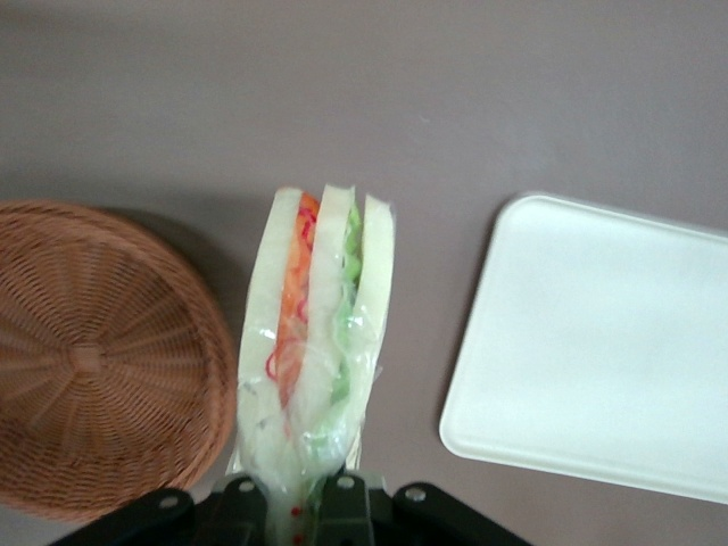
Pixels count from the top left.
From the camera, how far is the spot at (43, 472) in millimeters?
The camera depth at the spot at (43, 472) is 405 mm.
From the camera, how far is the spot at (298, 341) in millimeters?
The camera depth at the spot at (298, 341) is 129 mm.
From the camera, how far is the spot at (71, 201) in millimeters?
The camera depth at the spot at (71, 201) is 392 mm.
From the camera, how far is the spot at (437, 355) in millimeters?
The camera depth at the spot at (437, 355) is 429 mm.
